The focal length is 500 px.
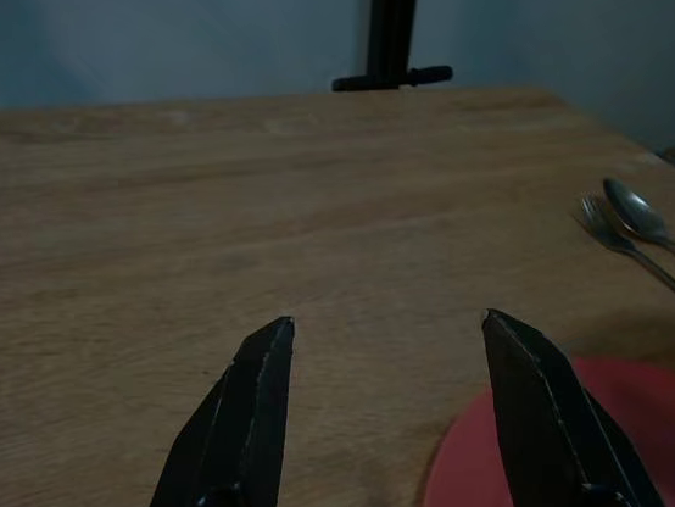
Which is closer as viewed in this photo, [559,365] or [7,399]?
[559,365]

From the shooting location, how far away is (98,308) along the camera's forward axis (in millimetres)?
276

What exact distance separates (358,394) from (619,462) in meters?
0.18

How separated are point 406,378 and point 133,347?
14.1 centimetres

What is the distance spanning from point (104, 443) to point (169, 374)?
0.138 feet

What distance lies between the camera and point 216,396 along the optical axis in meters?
0.08

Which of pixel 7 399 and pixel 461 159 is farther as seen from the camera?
pixel 461 159

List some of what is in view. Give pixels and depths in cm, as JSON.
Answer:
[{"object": "spoon", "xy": [642, 213], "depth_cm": 36.9}, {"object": "fork", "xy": [600, 216], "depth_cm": 37.2}]

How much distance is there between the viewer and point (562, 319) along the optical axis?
11.53 inches

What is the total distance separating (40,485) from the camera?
0.20m

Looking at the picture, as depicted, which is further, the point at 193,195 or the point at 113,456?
the point at 193,195

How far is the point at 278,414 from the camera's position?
0.294ft

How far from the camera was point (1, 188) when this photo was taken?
14.06 inches

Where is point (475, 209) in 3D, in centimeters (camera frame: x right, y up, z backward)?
(10.6, 3.4, -38.1)

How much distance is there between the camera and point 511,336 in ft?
0.31

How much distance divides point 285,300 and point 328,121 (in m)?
0.24

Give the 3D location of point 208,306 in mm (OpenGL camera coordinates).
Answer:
(-73, -30, -283)

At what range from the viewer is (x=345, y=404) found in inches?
9.38
